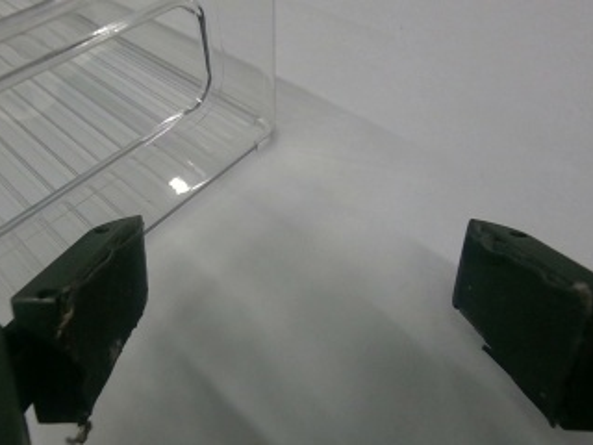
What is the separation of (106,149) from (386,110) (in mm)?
122

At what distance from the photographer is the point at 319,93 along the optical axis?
187 mm

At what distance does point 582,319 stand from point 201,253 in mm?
104

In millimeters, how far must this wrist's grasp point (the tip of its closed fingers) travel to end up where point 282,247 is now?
26

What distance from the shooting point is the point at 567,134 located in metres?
0.175

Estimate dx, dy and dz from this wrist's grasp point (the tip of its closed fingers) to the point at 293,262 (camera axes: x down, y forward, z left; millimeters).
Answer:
(7, 23, 0)

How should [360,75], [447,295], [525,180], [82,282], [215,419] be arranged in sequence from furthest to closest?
[360,75] → [525,180] → [447,295] → [215,419] → [82,282]

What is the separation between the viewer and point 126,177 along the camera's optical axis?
0.507 feet

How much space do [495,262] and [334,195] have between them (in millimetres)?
76

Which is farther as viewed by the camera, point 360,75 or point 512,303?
point 360,75

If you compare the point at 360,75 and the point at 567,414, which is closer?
the point at 567,414

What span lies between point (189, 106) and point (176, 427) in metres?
0.131

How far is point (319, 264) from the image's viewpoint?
136 millimetres

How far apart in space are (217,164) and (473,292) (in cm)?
10.6

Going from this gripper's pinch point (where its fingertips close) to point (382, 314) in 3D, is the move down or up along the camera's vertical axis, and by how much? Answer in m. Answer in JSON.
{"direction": "down", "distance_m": 0.022}

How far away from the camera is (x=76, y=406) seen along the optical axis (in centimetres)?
6.6

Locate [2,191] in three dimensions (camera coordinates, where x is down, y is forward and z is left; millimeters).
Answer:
(-12, 149, 116)

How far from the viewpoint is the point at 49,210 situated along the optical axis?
0.145 m

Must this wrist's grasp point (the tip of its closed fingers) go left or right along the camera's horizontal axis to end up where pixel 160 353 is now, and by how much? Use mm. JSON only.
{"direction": "left", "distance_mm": 39}

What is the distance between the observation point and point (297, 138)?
17.0 cm

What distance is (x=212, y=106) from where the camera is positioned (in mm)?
179

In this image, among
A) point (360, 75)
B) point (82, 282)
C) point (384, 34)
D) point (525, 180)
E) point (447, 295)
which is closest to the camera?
point (82, 282)

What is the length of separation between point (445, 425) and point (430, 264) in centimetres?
4.9

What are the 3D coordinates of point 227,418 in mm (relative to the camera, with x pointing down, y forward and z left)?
(53, 107, 19)

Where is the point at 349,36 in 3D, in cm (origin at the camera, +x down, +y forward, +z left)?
(-9.8, 21.5, -2.7)

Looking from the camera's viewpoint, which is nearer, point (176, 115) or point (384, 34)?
point (176, 115)

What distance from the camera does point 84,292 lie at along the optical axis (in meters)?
0.065
